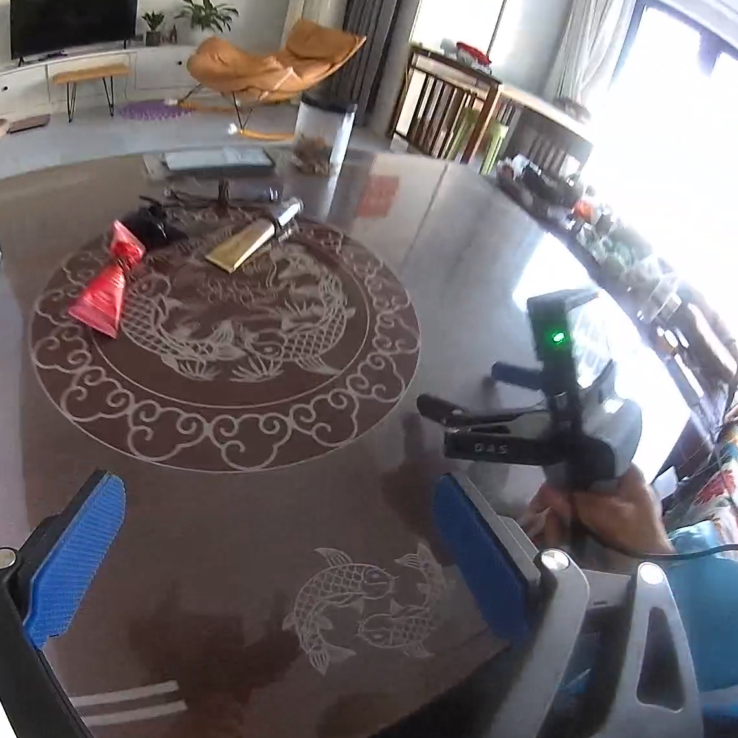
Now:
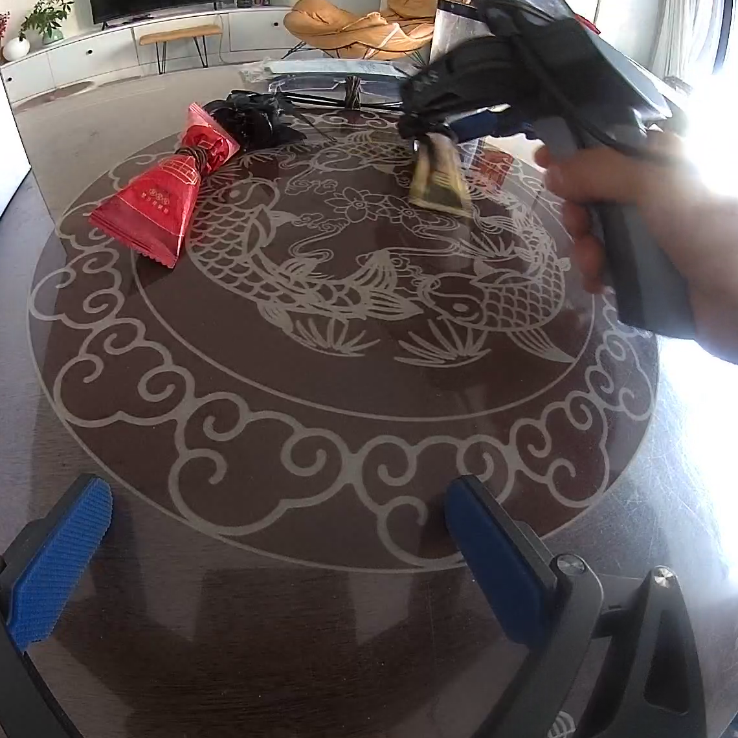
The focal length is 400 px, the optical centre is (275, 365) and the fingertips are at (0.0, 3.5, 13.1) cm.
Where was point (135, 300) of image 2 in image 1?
[97, 355]
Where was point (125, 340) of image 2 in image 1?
[96, 377]
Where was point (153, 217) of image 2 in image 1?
[103, 309]
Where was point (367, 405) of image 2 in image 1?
[215, 402]
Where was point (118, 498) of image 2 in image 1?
[106, 457]
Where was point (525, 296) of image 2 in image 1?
[312, 338]
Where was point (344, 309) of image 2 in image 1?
[204, 356]
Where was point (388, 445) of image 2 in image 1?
[224, 419]
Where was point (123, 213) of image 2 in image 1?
[86, 308]
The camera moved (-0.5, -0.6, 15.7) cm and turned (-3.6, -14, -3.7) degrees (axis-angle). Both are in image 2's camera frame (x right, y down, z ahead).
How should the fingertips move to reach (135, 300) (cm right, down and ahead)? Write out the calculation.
Same point in image 1: (97, 355)
Lens distortion: too large to triangulate
Depth by eye: about 15.9 cm
Right of the camera: about -5.9 cm
Down from the camera: about -2.7 cm
Offset = (right, down, depth) - fingertips = (-5.9, -2.7, 15.9) - (0.0, 3.5, 13.1) = (-5.9, -6.2, 2.8) cm
Is that point where the fingertips would close? no
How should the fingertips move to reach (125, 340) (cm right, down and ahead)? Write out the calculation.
Same point in image 1: (96, 377)
Lens distortion: too large to triangulate
Depth by eye: about 14.7 cm
Right of the camera: about -5.8 cm
Down from the camera: about -1.0 cm
Offset = (right, down, depth) - fingertips = (-5.8, -1.0, 14.7) - (0.0, 3.5, 13.1) = (-5.8, -4.5, 1.6) cm
Is that point where the fingertips would close? no
